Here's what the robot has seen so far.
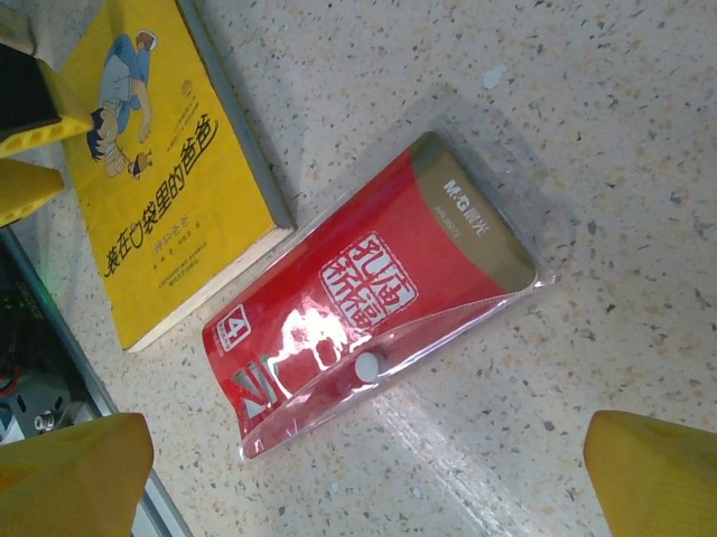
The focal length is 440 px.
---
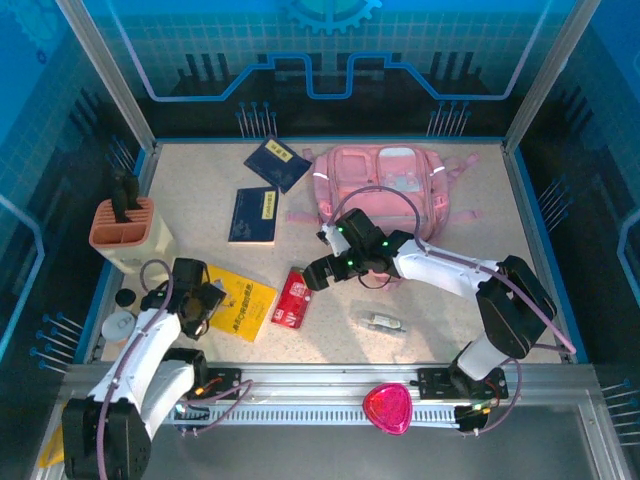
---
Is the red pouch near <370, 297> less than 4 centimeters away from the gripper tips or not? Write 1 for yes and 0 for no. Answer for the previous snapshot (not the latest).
0
